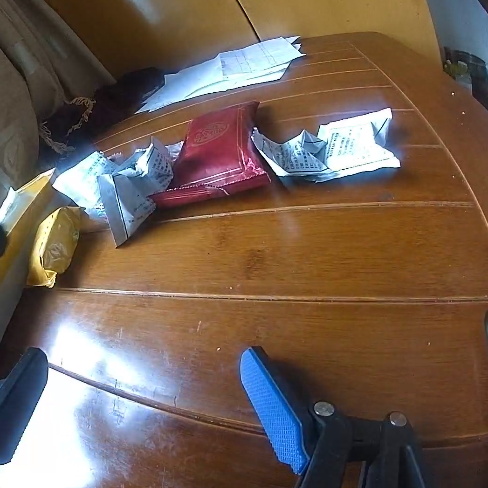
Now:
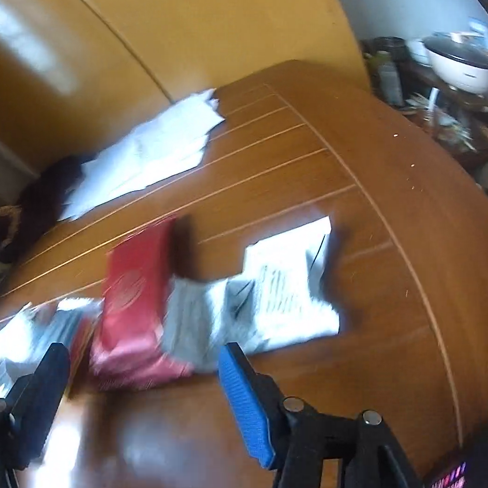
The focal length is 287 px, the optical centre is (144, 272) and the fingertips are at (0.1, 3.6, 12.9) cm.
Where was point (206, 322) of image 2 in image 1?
[284, 157]
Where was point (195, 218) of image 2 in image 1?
[273, 109]
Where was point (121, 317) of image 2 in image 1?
[205, 145]
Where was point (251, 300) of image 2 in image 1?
[324, 151]
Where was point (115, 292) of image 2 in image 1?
[198, 134]
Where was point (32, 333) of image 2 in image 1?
[103, 168]
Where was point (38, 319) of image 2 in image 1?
[113, 158]
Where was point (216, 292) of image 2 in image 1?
[294, 141]
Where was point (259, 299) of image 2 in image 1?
[332, 150]
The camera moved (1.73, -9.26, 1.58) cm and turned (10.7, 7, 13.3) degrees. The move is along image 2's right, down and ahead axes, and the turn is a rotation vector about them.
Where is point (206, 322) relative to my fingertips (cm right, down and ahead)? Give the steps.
Match in image 1: (284, 157)
Lens distortion: too large to triangulate
Depth by eye ≈ 16.5 cm
Right of the camera ≈ 3.7 cm
Down from the camera ≈ 3.0 cm
Offset = (right, down, depth) − fingertips = (3.7, 3.0, 16.5) − (0.1, 3.6, 12.9) = (3.6, -0.6, 3.6) cm
Between the fingers? no
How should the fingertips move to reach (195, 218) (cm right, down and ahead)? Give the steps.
Match in image 1: (273, 109)
Lens distortion: too large to triangulate
Depth by eye ≈ 26.4 cm
Right of the camera = (x − centre x) × depth / focal length = (195 − 144) × 26.4 / 287 = 4.7 cm
Down from the camera = (y − centre y) × depth / focal length = (218 − 272) × 26.4 / 287 = -5.0 cm
Offset = (right, down, depth) − fingertips = (4.7, -5.0, 26.4) − (0.1, 3.6, 12.9) = (4.6, -8.6, 13.5) cm
Between the fingers? no
